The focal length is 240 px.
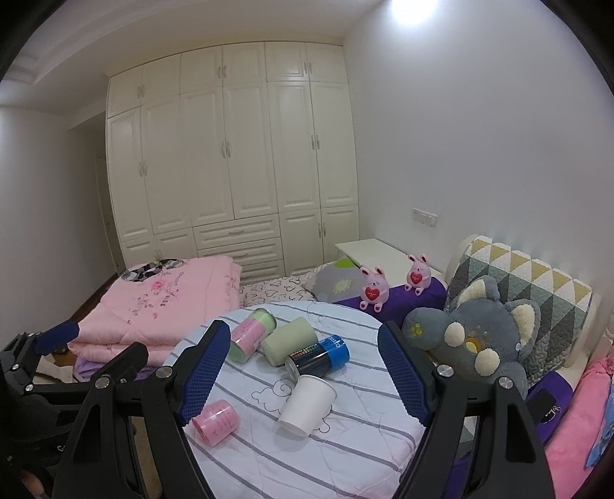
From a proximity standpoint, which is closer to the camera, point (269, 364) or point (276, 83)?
point (269, 364)

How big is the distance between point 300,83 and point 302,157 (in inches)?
29.47

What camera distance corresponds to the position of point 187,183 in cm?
178.7

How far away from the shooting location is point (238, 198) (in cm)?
195.5

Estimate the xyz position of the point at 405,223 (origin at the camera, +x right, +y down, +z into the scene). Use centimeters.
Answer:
(73.4, -28.4, 156.4)

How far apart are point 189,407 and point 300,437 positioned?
32.3cm

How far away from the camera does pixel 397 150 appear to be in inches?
56.83

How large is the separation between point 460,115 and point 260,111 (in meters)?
1.577

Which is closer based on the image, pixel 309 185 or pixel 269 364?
pixel 269 364

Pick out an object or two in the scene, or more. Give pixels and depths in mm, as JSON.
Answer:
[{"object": "white paper cup", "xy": [307, 401], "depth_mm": 311}, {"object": "pink-and-green cup", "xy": [251, 334], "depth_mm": 482}, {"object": "pale green cup", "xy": [289, 339], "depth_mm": 455}, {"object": "black-and-blue can", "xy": [318, 356], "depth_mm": 405}, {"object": "striped cloth", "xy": [345, 453], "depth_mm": 261}, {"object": "pink cup", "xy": [216, 421], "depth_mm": 277}]

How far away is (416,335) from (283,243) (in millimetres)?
1566

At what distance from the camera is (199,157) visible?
5.708 ft

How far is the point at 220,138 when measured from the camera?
68.09 inches

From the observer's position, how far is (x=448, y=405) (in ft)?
0.186

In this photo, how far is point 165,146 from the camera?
161.8 cm

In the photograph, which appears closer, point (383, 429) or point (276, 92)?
point (383, 429)

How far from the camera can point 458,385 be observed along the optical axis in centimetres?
6.4

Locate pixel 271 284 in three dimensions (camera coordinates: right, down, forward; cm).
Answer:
(-23.9, 15.6, 177.0)
